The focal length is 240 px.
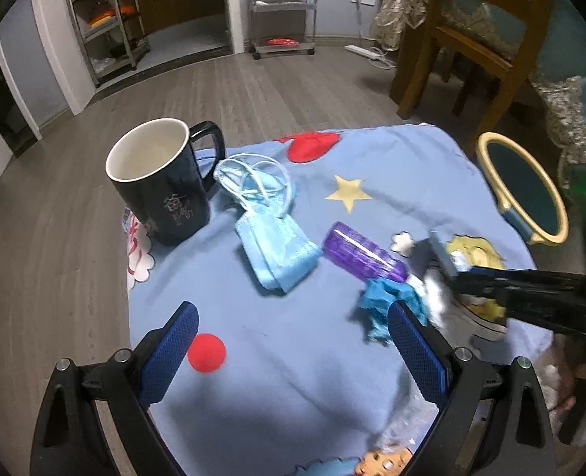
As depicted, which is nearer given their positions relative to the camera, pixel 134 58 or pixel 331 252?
pixel 331 252

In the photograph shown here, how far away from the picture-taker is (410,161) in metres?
0.32

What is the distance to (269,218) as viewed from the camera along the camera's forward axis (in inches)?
8.93

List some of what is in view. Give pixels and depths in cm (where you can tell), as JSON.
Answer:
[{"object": "yellow-rimmed bin", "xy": [522, 194]}, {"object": "crumpled blue tissue", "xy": [383, 301], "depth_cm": 18.3}, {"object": "clear plastic bag", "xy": [411, 419]}, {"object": "purple bottle", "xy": [363, 257], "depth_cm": 22.3}, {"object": "black mug", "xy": [161, 186], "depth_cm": 17.0}, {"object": "wooden chair", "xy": [466, 47]}]

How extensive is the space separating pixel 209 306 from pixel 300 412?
0.13 metres

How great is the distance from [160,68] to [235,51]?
1.694 ft

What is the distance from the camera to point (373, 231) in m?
0.27

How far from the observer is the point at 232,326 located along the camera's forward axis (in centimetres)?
20.8

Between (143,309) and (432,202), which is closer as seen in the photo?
(143,309)

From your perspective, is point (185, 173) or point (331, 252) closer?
point (185, 173)

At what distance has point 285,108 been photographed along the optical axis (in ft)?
2.55

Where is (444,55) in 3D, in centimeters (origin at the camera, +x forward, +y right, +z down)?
(103.5, 100.2, -121.2)

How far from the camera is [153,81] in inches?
39.58

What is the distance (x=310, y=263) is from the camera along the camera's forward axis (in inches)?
8.66

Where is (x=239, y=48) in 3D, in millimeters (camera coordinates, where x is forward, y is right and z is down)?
(1099, -316, -1119)

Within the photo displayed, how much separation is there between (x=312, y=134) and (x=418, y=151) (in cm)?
16.8

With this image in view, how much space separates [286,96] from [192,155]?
0.79 metres

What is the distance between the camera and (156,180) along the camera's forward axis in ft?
0.53
